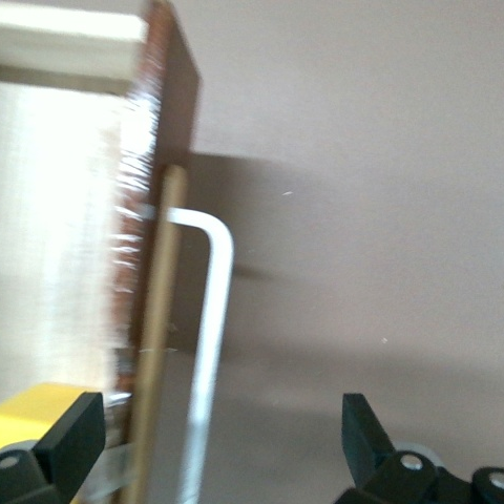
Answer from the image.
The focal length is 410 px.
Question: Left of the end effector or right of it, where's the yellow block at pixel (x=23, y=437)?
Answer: left

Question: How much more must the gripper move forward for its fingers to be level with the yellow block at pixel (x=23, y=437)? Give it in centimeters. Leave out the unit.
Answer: 2.1

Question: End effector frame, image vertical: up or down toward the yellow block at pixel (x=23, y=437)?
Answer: down

